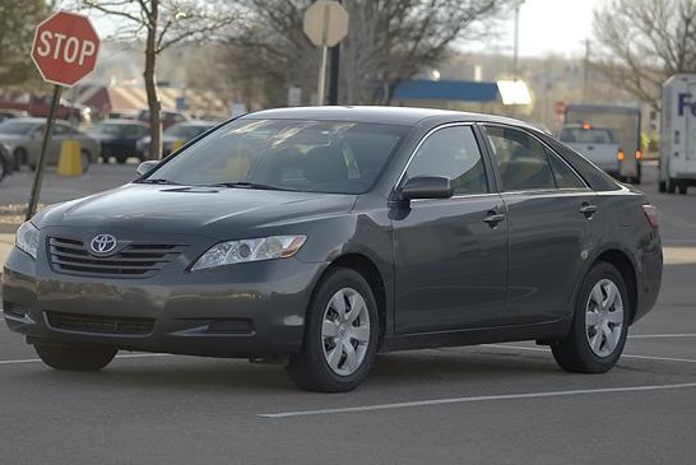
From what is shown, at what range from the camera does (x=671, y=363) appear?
12777mm

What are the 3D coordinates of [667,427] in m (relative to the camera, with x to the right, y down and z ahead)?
(1.54, 0.94, 9.76)

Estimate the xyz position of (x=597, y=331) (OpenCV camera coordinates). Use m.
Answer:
(1.51, 0.60, 12.25)

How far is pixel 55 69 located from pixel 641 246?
890cm

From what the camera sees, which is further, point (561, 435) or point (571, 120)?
point (571, 120)

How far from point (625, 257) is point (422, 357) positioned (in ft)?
4.64

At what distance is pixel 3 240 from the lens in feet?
76.0

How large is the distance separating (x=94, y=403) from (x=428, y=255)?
7.22 ft

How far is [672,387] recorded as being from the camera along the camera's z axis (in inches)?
448

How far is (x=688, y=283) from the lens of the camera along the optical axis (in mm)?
21223

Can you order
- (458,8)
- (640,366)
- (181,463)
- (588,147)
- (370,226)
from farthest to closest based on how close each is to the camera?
(458,8) > (588,147) > (640,366) > (370,226) > (181,463)

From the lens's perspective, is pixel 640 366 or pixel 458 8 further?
pixel 458 8

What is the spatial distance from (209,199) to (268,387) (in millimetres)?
1042

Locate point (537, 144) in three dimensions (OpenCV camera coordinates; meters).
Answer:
(1.15, -0.53, 12.32)

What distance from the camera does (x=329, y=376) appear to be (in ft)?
34.1

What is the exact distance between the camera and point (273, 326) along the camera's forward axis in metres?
10.1

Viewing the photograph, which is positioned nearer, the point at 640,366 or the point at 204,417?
the point at 204,417

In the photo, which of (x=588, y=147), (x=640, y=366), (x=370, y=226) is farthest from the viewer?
(x=588, y=147)

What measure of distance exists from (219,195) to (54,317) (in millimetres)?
1114

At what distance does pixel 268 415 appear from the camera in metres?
9.56

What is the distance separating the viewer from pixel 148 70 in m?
32.4

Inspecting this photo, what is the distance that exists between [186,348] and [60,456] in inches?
82.0

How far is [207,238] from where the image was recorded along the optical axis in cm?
1010
